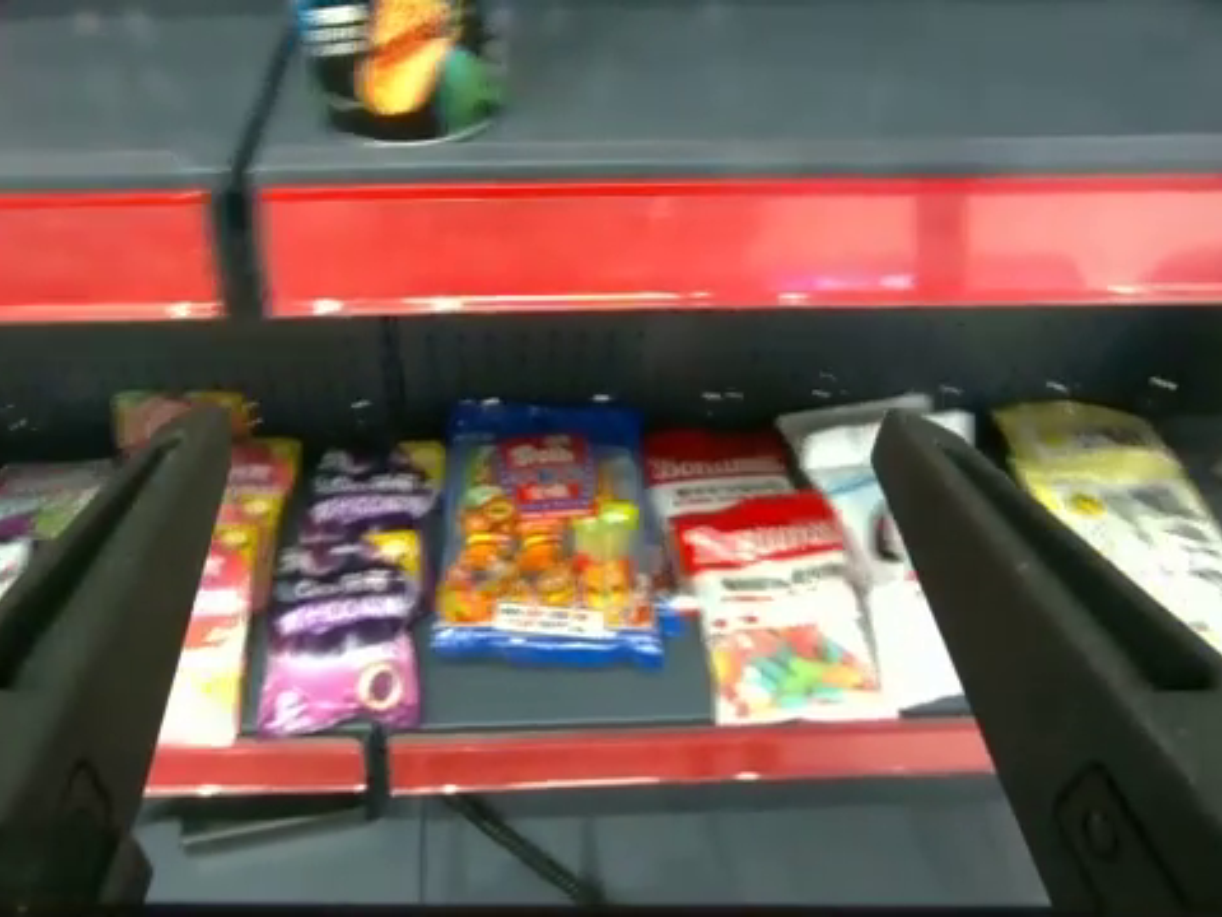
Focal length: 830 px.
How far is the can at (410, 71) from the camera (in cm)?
26.9
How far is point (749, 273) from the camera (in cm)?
26.7
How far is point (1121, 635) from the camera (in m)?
0.087
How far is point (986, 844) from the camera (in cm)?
91.3
